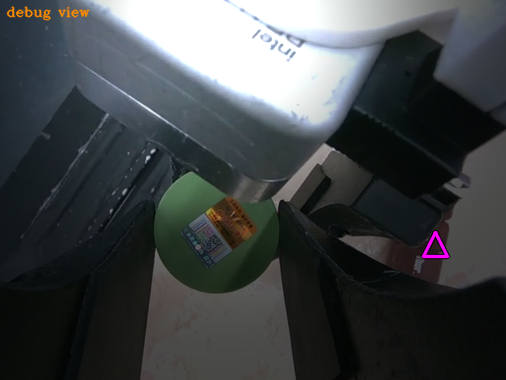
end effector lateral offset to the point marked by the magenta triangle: 18.7 cm to the right
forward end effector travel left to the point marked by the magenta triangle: 6.4 cm
